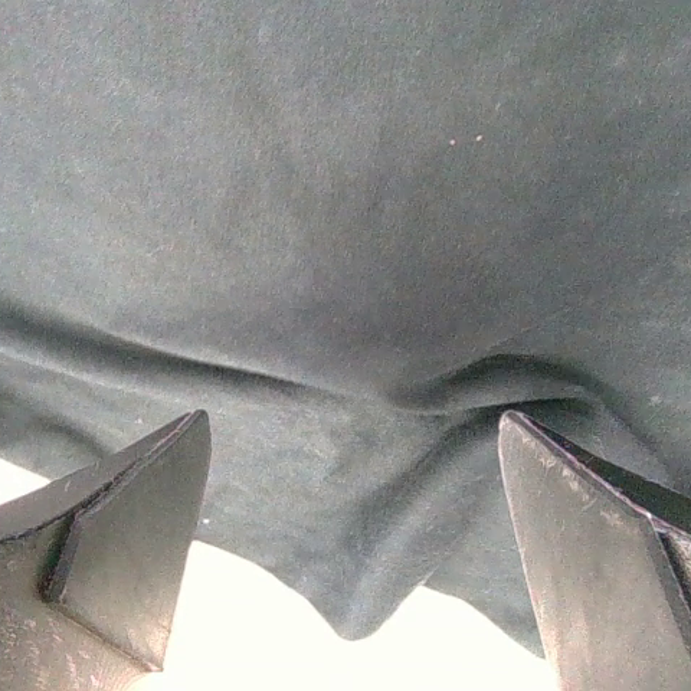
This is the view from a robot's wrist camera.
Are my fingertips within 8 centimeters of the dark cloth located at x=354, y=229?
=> Yes
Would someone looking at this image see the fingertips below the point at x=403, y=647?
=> No
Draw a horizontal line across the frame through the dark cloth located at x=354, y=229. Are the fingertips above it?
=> No
